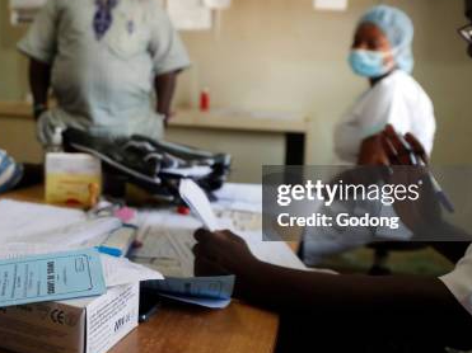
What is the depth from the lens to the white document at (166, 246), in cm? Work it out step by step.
Edges: (128, 255), (193, 255)
Actual size across the view ≈ 12.0 cm
Size in the image = 193 - 128 = 65 px
Focal length ≈ 460 px
Distance from the camera = focal length * actual size / size in the image = 460 * 12.0 / 65 = 84.9 cm
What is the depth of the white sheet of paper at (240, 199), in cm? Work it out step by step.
Edges: (213, 194), (262, 199)
Actual size across the view ≈ 12.7 cm
Size in the image = sqrt((262 - 213)^2 + (199 - 194)^2) = 49 px
Distance from the camera = focal length * actual size / size in the image = 460 * 12.7 / 49 = 119.2 cm
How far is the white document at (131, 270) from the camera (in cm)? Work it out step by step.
Edges: (105, 284), (163, 275)
Actual size across the view ≈ 7.3 cm
Size in the image = sqrt((163 - 105)^2 + (284 - 275)^2) = 59 px
Distance from the camera = focal length * actual size / size in the image = 460 * 7.3 / 59 = 56.9 cm
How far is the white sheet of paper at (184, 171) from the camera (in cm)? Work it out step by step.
Edges: (161, 172), (212, 169)
Actual size across the view ≈ 12.6 cm
Size in the image = sqrt((212 - 161)^2 + (172 - 169)^2) = 51 px
Distance from the camera = focal length * actual size / size in the image = 460 * 12.6 / 51 = 113.6 cm
